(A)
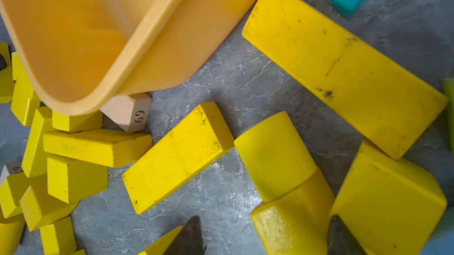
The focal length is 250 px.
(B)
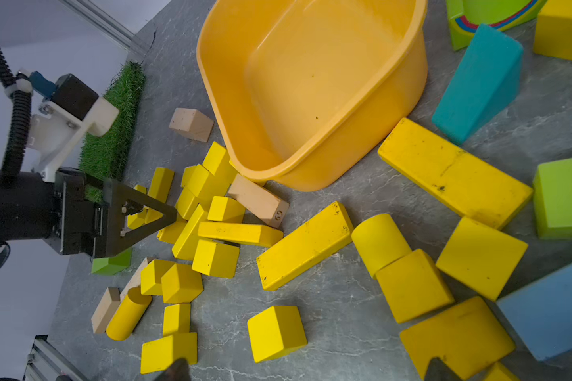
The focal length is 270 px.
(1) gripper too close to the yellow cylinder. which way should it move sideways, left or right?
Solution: left
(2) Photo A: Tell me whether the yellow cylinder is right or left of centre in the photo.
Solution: left
